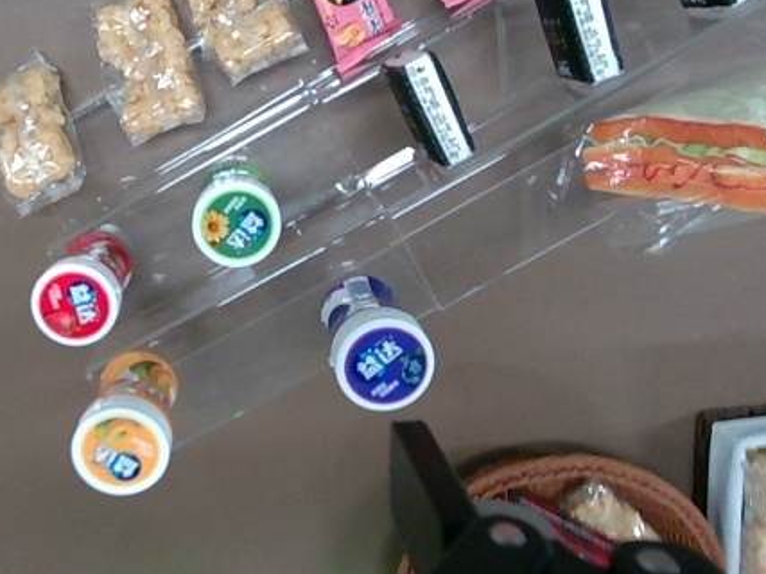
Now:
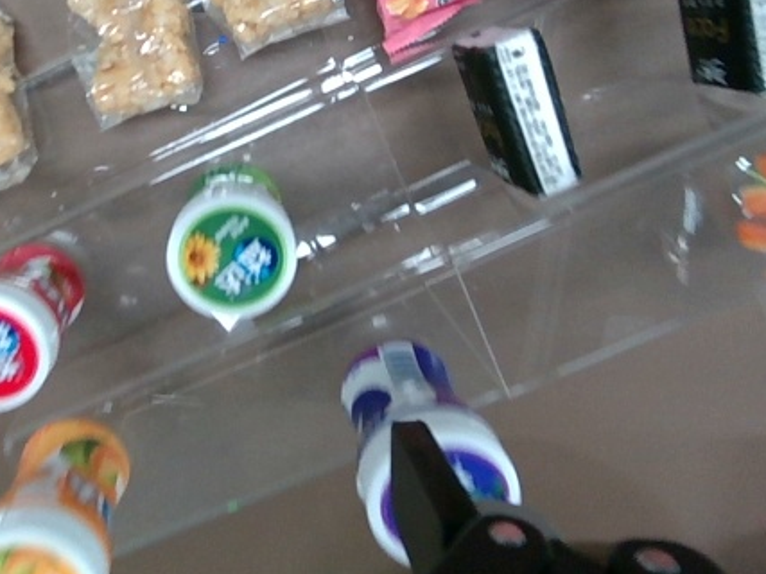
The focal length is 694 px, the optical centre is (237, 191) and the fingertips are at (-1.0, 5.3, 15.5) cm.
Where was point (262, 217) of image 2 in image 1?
[255, 195]
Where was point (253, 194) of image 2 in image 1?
[249, 181]
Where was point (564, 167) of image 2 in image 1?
[461, 145]
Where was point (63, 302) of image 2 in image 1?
[120, 271]
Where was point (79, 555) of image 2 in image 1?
[153, 423]
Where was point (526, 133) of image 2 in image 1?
[432, 123]
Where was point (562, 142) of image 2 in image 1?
[458, 127]
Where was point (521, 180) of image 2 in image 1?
[434, 156]
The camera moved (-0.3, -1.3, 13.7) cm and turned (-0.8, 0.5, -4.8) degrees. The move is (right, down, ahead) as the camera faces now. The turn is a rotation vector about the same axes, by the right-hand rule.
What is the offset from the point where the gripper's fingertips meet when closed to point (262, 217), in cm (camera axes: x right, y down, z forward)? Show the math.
Same point in image 1: (255, 195)
Lens distortion: small
Corrected for the turn = (255, 195) rotated by (0.8, -0.5, 4.8) degrees = (249, 187)
Disparity in y = 187 - 217 = -30 px
Pixels from centre = 187 - 191 = -4 px
Depth = (focal length × move down - pixels from centre × move ahead) / disparity = (694 × (-1.3) - (-4) × 13.7) / (-30) = (-902.2 - (-54.8)) / (-30) = -847.4 / (-30) = 28.2 cm
Right of the camera = (x - centre x) × depth / focal length = (262 - 237) × 28.2 / 694 = 1.0 cm
Down from the camera = (y - centre y) × depth / focal length = (217 - 191) × 28.2 / 694 = 1.1 cm
From the fingertips = (right, down, depth) - fingertips = (1.0, 1.1, 28.2) - (-1.0, 5.3, 15.5) = (2.0, -4.2, 12.7) cm
Between the fingers? no
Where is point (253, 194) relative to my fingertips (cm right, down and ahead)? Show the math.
Same point in image 1: (249, 181)
Lens distortion: small
Corrected for the turn = (249, 181) rotated by (0.8, -0.5, 4.8) degrees = (244, 172)
Disparity in y = 172 - 194 = -22 px
Pixels from centre = 172 - 191 = -19 px
Depth = (focal length × move down - pixels from centre × move ahead) / disparity = (694 × (-1.3) - (-19) × 13.7) / (-22) = (-902.2 - (-260.3)) / (-22) = -641.9 / (-22) = 29.2 cm
Right of the camera = (x - centre x) × depth / focal length = (253 - 237) × 29.2 / 694 = 0.7 cm
Down from the camera = (y - centre y) × depth / focal length = (194 - 191) × 29.2 / 694 = 0.1 cm
From the fingertips = (right, down, depth) - fingertips = (0.7, 0.1, 29.2) - (-1.0, 5.3, 15.5) = (1.7, -5.2, 13.7) cm
Between the fingers? no
